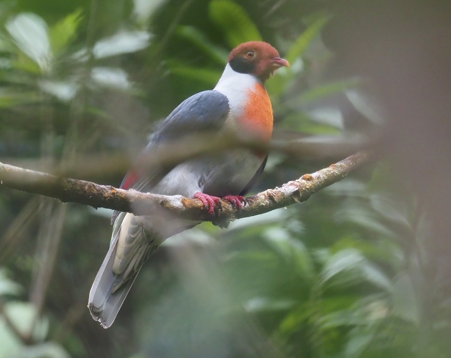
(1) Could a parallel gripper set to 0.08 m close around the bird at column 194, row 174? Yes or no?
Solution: No.
